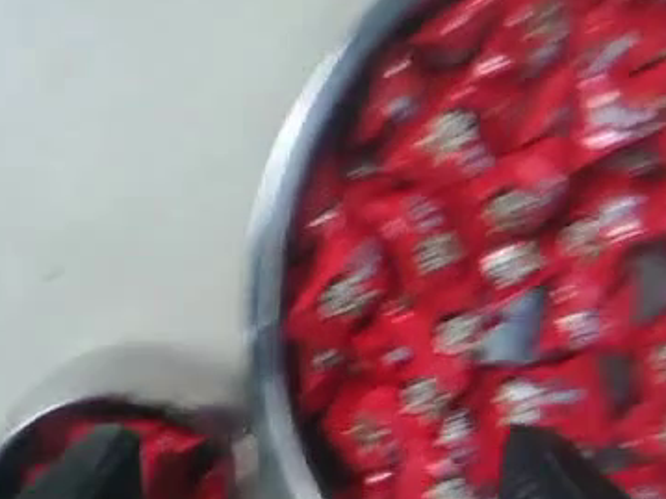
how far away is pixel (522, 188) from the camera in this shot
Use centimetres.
Approximately 27.5 cm.

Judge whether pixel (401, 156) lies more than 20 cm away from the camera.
yep

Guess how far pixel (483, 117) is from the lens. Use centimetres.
Around 28.3 cm.

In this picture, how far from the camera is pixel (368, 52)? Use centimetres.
26.1 cm from the camera.

